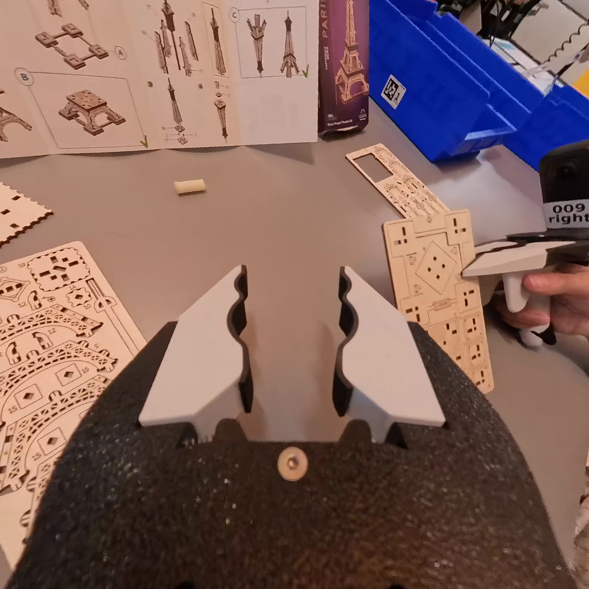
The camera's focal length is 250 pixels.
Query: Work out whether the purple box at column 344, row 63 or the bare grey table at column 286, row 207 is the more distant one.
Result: purple box
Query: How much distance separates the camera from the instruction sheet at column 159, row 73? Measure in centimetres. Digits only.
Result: 21.8
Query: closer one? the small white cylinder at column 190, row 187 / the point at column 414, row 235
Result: point at column 414, row 235
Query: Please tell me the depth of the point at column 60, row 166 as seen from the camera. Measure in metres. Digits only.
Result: 0.206
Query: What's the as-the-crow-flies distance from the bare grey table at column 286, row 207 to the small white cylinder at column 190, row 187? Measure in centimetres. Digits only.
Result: 9.6
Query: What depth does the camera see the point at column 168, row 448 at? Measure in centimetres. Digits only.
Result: 5.6
